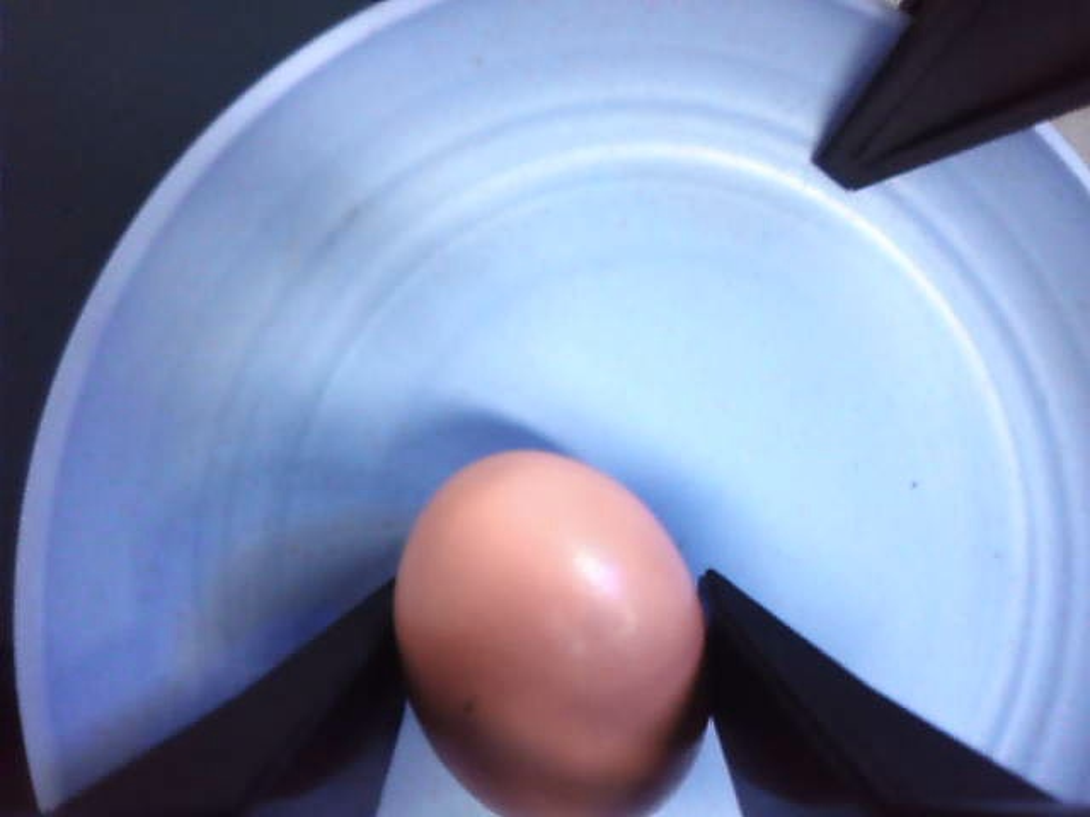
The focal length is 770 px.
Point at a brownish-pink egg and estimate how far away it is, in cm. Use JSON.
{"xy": [550, 622], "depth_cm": 10.0}
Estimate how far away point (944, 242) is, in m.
0.146
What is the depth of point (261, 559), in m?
0.122
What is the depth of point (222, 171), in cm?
11.0
